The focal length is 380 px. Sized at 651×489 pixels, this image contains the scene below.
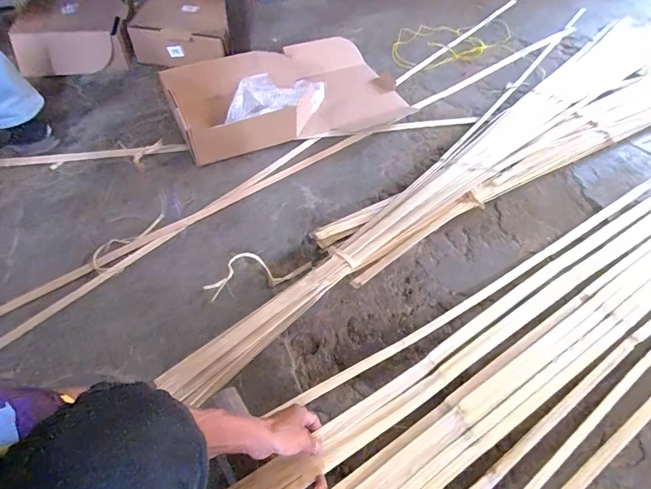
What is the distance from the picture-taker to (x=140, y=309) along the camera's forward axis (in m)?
0.693

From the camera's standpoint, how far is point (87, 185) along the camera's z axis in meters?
0.842

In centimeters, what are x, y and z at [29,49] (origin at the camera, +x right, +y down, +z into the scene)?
(-72.5, -47.8, 93.9)

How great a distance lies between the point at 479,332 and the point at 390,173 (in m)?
0.443

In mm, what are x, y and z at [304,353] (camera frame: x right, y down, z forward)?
(-36, 192, 675)

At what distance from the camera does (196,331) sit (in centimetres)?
69.5

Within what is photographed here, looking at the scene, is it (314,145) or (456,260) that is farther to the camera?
(314,145)

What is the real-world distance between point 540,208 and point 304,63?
730mm

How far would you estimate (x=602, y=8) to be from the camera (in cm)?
141.1

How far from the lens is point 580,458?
1.883ft

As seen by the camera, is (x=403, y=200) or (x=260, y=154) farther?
(x=260, y=154)

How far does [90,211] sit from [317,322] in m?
0.533

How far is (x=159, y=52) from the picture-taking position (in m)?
1.068

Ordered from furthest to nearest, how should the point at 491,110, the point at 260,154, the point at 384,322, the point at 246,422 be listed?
1. the point at 491,110
2. the point at 260,154
3. the point at 384,322
4. the point at 246,422

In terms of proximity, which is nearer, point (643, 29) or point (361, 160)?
point (361, 160)

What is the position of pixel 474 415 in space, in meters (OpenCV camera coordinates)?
(0.231, 0.265, 0.596)

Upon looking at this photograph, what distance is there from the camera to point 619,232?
2.815ft

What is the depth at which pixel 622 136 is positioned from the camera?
3.399 ft

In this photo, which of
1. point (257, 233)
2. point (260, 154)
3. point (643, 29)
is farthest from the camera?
point (643, 29)

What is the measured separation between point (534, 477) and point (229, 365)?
0.475m

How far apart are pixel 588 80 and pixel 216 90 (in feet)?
3.509

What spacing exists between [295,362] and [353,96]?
0.769 m

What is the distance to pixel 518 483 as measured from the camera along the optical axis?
1.796 ft
